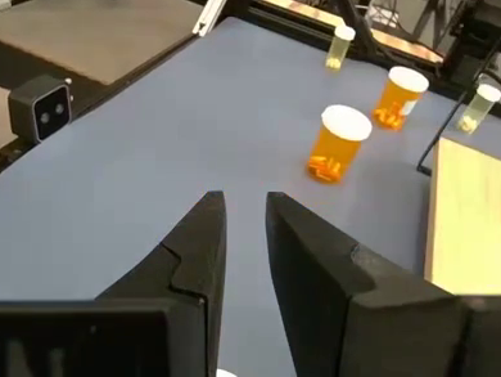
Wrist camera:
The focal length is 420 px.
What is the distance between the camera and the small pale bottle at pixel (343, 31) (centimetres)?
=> approximately 58.1 centimetres
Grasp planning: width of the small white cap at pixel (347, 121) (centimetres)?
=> approximately 4.4 centimetres
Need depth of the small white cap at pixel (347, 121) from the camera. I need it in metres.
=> approximately 0.382 metres
